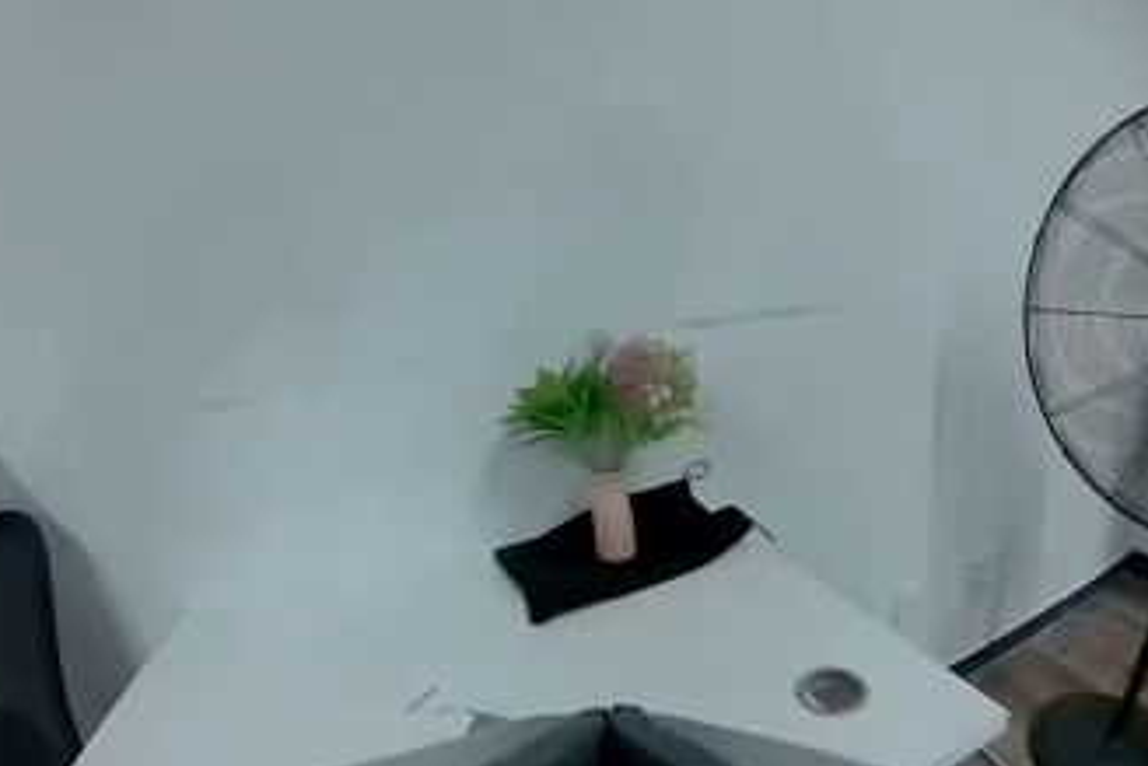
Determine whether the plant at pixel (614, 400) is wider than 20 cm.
no

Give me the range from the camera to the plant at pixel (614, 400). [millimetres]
668 mm

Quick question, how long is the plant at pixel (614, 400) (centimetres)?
23.1 cm

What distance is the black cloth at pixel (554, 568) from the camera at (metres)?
0.701 m

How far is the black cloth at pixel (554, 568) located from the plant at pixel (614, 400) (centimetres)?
24.0 cm

